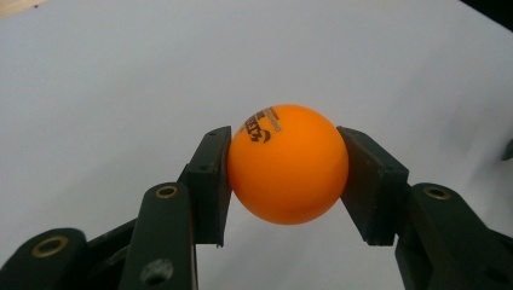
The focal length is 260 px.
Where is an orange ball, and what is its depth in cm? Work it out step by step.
Position in the image: (287, 154)
Endpoints: (228, 164), (347, 164)
Size in the image = 347 - 228 = 119 px
Real size ≈ 4.0 cm
Depth = focal length × real size / size in the image = 260 × 4.0 / 119 = 8.7 cm
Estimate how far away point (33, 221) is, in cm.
15.8
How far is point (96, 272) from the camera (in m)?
0.061
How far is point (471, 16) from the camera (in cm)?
32.7
